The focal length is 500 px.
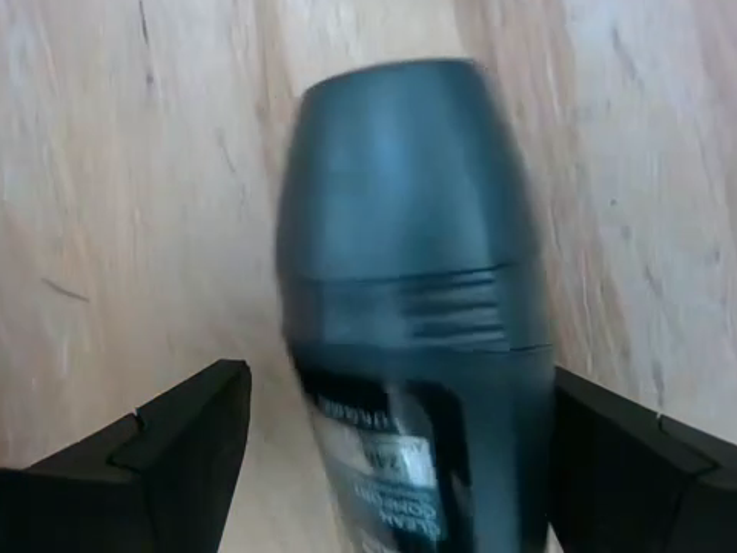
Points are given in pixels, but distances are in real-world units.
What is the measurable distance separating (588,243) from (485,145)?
0.150ft

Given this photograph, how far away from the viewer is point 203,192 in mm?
113

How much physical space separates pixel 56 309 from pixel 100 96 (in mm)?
53

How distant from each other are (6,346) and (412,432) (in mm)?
106

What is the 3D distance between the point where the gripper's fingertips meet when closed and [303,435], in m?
0.024

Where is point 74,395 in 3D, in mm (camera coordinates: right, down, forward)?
(-73, 29, 116)

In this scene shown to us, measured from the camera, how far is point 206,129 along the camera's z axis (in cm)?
11.3

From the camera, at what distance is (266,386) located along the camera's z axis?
0.373 ft

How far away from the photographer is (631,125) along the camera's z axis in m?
0.108

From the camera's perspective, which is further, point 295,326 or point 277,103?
point 277,103

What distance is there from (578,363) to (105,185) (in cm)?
11.5

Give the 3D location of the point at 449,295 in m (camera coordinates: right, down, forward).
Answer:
(0.011, 0.003, 0.073)

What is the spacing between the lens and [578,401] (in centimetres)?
8.2

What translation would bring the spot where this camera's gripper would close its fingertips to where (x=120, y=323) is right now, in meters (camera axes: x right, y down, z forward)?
(-0.061, -0.009, 0.005)

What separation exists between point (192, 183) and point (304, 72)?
0.036 m

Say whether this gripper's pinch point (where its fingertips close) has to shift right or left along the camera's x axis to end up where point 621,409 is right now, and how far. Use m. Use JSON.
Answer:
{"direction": "right", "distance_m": 0.037}

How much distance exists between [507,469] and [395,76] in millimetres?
61

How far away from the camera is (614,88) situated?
10.8cm

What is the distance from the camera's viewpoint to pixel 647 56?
0.352 feet

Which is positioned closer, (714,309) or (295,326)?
(295,326)

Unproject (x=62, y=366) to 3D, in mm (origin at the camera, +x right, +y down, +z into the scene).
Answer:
(-76, 22, 116)

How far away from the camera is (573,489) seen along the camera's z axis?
0.273 ft

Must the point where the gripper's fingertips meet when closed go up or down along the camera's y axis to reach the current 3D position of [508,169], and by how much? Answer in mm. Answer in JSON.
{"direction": "up", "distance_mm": 37}

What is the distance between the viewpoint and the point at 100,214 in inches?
4.51

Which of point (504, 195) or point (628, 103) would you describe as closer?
point (504, 195)
